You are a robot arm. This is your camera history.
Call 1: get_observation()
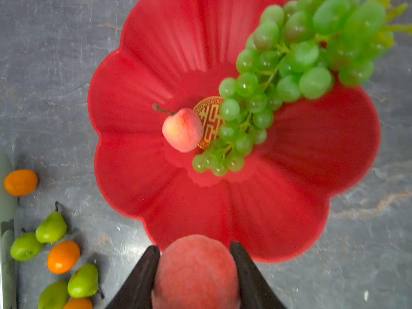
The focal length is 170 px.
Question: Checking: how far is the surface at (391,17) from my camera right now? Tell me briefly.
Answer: 10.9 cm, roughly.

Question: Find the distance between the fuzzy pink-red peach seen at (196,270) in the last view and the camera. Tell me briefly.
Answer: 7.1 cm or so.

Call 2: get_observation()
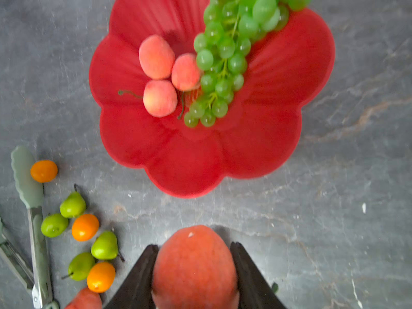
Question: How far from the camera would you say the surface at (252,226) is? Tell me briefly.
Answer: Around 20.9 cm.

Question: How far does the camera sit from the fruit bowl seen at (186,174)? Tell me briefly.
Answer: Roughly 18.9 cm.

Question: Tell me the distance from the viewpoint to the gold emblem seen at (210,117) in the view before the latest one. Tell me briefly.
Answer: Estimated at 20.5 cm.

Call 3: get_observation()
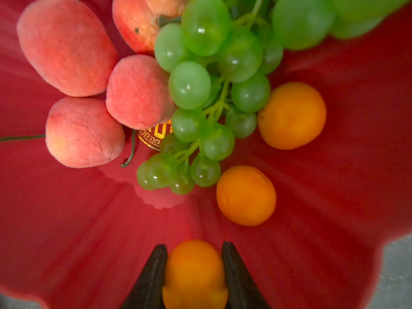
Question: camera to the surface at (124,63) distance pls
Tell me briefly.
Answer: About 8.2 cm from the camera.

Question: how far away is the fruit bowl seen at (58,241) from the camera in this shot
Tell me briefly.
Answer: 10.0 cm or so.

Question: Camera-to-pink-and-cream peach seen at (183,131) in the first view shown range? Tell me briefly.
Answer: 17.1 cm from the camera.

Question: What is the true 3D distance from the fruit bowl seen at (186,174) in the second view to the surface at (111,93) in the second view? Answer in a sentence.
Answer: That's roughly 13.7 cm.

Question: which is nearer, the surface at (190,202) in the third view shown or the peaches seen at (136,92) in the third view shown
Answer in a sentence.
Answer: The nearer one is the peaches seen at (136,92) in the third view shown.

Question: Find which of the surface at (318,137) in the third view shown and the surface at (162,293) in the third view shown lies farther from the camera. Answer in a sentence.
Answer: My answer is the surface at (318,137) in the third view shown.

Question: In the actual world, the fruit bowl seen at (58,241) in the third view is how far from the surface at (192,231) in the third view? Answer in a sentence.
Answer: They're about 8.2 cm apart.

